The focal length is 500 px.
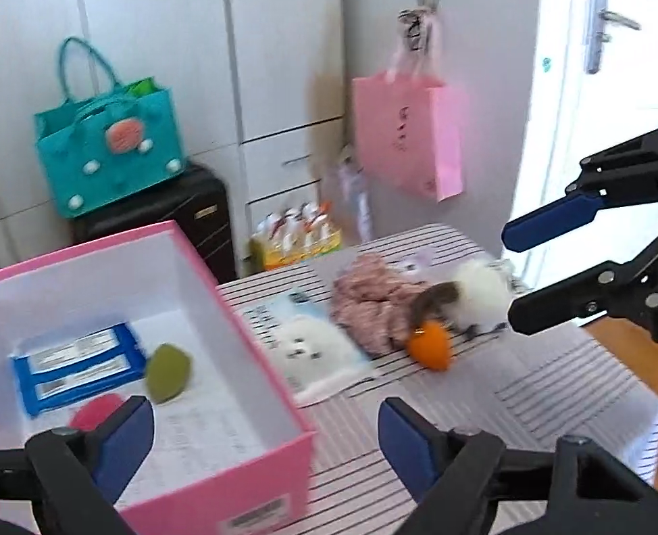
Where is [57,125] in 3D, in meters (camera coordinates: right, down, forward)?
(-0.554, -0.304, 0.915)

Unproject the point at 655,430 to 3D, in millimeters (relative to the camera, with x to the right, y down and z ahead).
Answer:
(339, 157, 417)

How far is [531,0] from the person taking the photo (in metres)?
0.800

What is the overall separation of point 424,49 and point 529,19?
0.293 metres

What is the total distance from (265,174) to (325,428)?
3.592 ft

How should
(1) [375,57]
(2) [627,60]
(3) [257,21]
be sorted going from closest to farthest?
(2) [627,60] → (3) [257,21] → (1) [375,57]

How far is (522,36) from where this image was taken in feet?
2.798

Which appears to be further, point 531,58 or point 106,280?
point 531,58

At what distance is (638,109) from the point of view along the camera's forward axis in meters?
1.057

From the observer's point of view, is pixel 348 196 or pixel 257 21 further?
pixel 348 196

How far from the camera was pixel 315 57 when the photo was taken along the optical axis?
1.318m

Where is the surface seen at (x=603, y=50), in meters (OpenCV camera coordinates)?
(0.604, -0.463, 0.898)

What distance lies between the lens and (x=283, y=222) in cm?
150.3

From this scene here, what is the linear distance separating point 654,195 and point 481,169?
35.39 inches

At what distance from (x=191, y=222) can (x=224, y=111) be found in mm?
347

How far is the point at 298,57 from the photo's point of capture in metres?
1.285

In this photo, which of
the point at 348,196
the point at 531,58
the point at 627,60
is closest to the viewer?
the point at 531,58

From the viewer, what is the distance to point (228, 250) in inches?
46.78

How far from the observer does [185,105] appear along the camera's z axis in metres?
1.166

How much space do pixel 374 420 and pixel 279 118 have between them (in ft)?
3.560

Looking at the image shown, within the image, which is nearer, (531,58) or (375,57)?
(531,58)

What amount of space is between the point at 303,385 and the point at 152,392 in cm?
13.3

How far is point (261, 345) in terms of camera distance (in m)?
0.467
